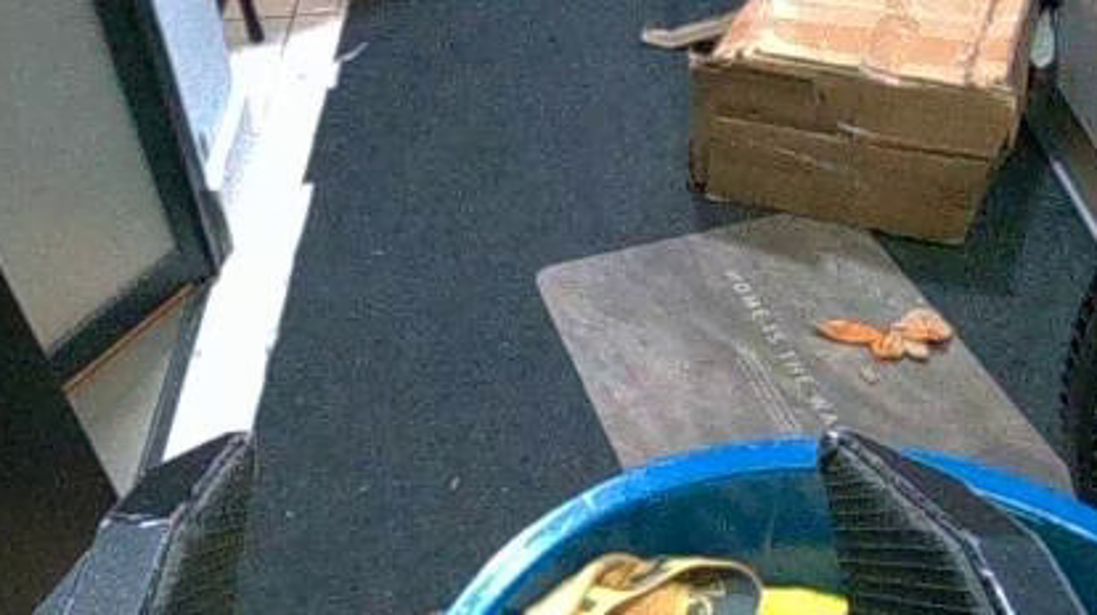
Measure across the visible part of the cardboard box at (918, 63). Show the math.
Actual size ≈ 28.0 cm
Endpoints: (730, 28), (1024, 83)
Size in pixels = sqrt((1024 - 730)^2 + (83 - 28)^2) = 299 px
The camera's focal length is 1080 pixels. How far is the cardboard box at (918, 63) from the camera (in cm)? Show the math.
Depth = focal length * actual size / size in pixels = 1080 * 28.0 / 299 = 101.1 cm
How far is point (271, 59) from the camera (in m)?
1.505
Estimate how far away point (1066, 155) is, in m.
1.177
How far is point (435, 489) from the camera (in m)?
0.972
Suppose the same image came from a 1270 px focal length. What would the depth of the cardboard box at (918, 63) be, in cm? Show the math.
Depth = focal length * actual size / size in pixels = 1270 * 28.0 / 299 = 118.9 cm
